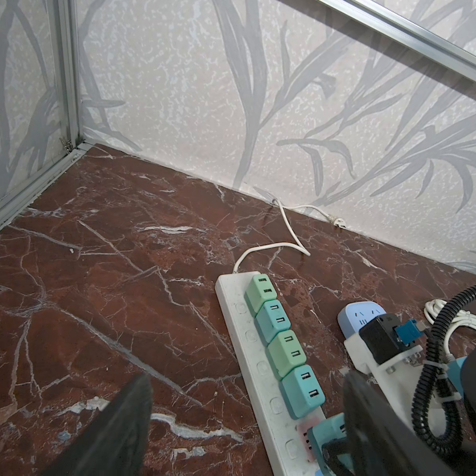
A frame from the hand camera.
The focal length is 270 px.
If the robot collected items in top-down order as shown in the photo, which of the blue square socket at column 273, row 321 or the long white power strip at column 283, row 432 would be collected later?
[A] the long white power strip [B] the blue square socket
[A] the long white power strip
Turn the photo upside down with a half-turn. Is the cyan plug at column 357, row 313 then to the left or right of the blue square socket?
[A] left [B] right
[A] left
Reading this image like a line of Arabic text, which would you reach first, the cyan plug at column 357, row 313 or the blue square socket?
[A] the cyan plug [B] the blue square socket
[A] the cyan plug
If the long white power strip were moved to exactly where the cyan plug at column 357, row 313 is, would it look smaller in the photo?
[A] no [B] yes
[B] yes
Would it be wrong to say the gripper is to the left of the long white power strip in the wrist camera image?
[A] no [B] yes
[A] no
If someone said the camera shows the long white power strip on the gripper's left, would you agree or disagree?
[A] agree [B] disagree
[B] disagree
